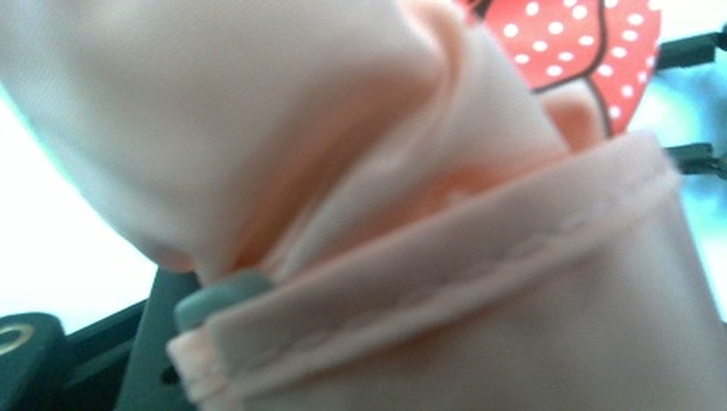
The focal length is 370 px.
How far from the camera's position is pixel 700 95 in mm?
280

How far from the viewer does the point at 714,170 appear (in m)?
0.233

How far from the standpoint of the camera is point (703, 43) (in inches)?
10.01

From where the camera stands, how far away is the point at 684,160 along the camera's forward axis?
0.236 m

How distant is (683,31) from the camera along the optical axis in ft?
0.977

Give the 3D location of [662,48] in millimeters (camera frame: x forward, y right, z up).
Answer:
(266, 215, 113)

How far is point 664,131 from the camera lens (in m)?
0.272

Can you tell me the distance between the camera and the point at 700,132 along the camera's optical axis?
0.892 ft

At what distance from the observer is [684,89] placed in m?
0.281

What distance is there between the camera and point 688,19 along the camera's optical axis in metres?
0.302

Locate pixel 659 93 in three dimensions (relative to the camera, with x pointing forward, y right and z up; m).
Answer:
(0.281, 0.225, 0.086)
